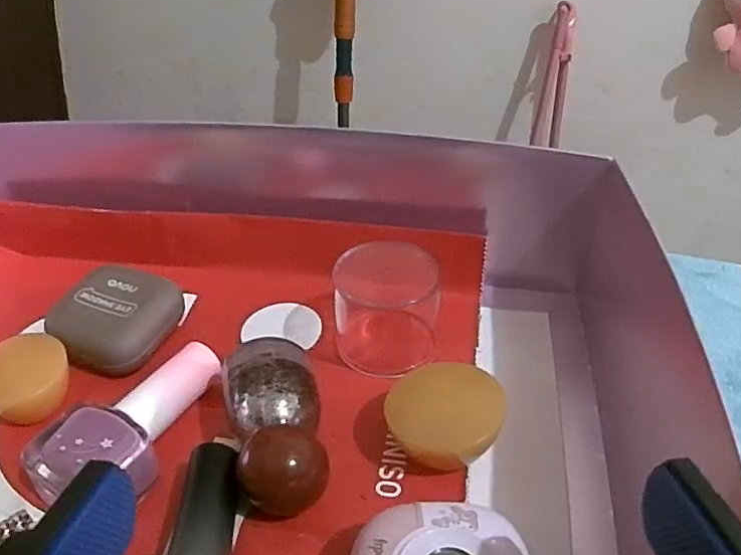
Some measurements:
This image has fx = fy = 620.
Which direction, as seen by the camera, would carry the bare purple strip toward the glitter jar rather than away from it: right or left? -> Left.
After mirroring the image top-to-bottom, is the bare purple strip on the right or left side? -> Right.
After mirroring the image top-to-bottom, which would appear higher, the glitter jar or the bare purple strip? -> The bare purple strip.
